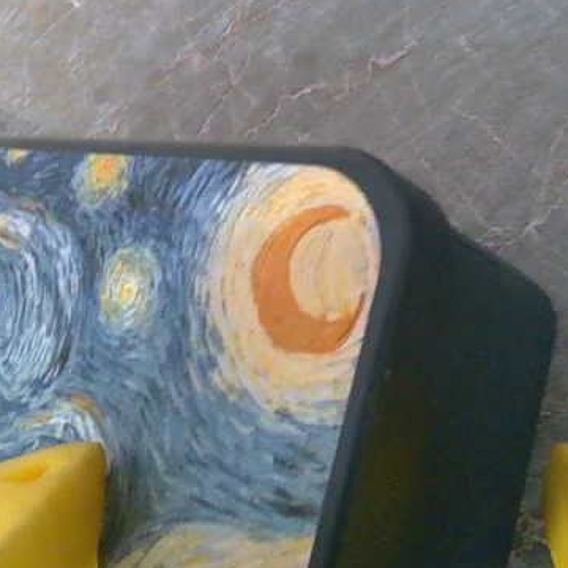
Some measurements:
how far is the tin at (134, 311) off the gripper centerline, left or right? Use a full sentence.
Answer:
Laterally, the tin at (134, 311) lies away from the gripper tips by 1.3 in left.
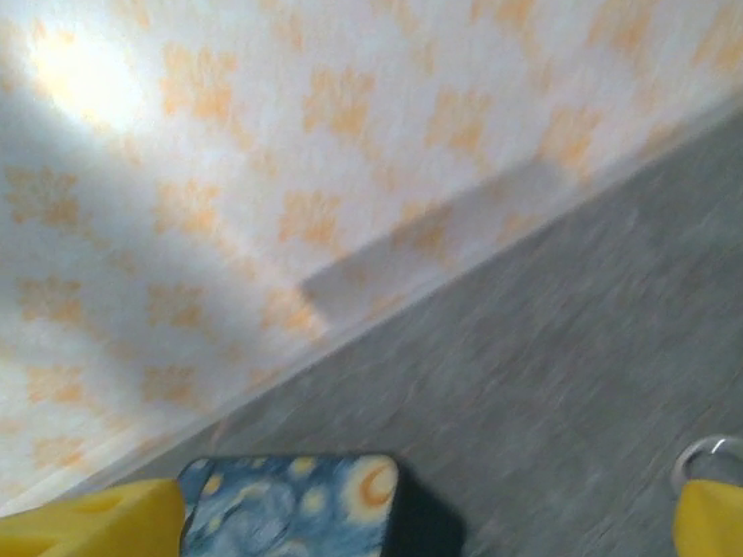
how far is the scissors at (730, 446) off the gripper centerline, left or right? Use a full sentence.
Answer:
Laterally, the scissors at (730, 446) lies away from the gripper tips by 5.8 in right.
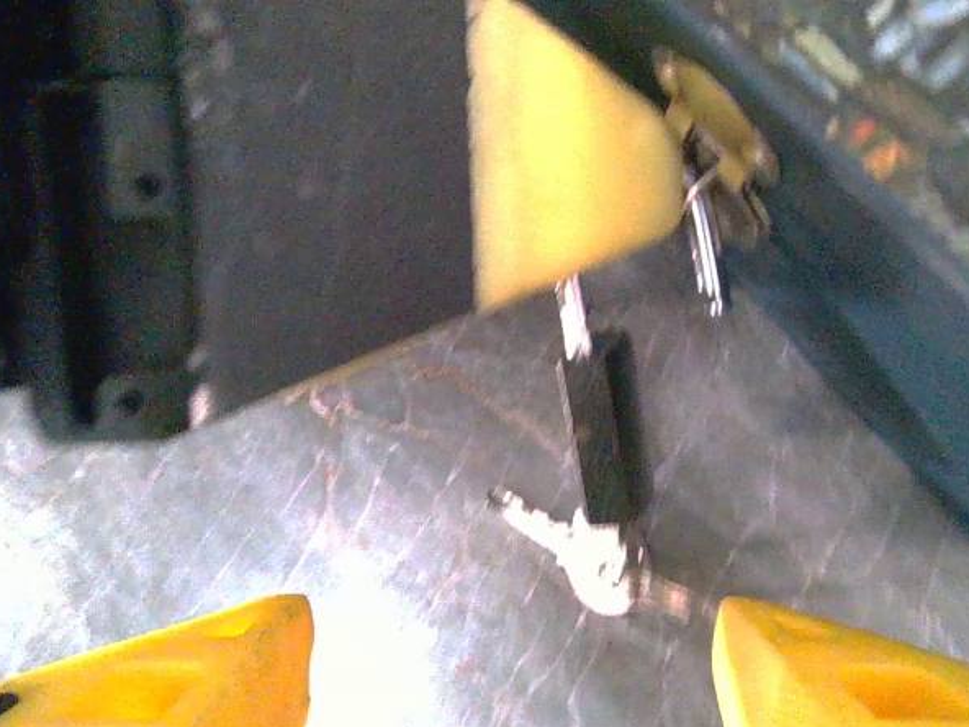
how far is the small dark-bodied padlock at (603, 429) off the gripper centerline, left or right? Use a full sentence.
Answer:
Laterally, the small dark-bodied padlock at (603, 429) lies away from the gripper tips by 0.5 in right.
